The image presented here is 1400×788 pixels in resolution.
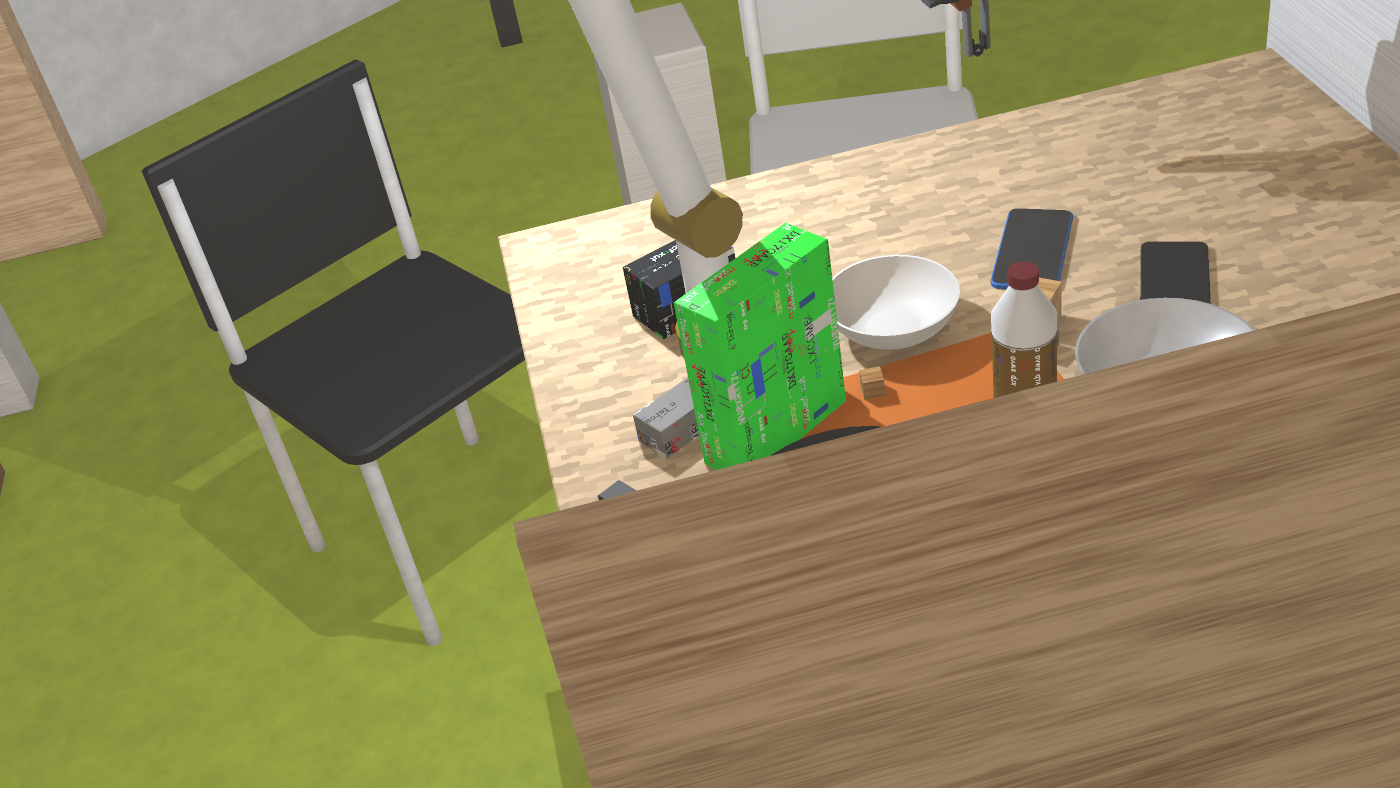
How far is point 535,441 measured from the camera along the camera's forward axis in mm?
3122

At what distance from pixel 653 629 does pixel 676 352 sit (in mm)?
821

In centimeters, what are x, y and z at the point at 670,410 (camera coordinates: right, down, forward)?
(-3.1, 1.7, 163.7)

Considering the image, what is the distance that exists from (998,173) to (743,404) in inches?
24.56

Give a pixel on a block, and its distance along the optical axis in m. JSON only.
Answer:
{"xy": [872, 383], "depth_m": 1.651}

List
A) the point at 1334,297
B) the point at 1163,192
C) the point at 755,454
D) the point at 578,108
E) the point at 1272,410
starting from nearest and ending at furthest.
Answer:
the point at 1272,410
the point at 755,454
the point at 1334,297
the point at 1163,192
the point at 578,108

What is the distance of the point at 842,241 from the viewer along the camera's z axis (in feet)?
6.244

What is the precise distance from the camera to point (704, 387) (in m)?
1.535

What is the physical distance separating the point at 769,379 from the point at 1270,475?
2.019ft

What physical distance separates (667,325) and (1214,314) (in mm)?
602

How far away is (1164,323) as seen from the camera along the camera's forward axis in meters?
1.655

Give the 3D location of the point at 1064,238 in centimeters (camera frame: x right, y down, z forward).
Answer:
(43.0, -18.3, 182.6)

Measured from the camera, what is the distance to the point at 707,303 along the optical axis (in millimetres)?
1479

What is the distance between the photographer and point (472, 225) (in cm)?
380.2

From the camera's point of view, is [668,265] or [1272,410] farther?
[668,265]

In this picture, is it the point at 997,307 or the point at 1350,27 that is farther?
the point at 1350,27

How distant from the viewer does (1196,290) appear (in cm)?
171.4

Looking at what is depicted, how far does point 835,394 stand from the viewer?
1646 millimetres
